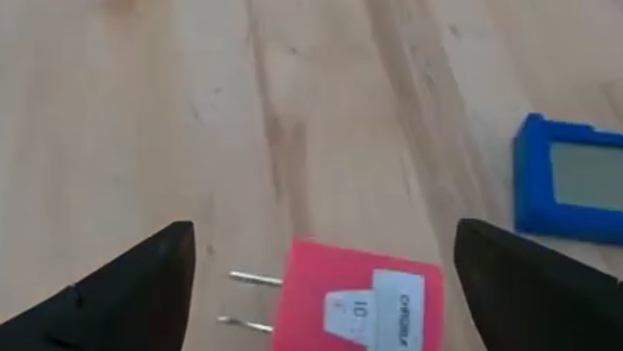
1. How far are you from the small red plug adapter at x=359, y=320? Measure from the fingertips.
Roughly 24 millimetres.
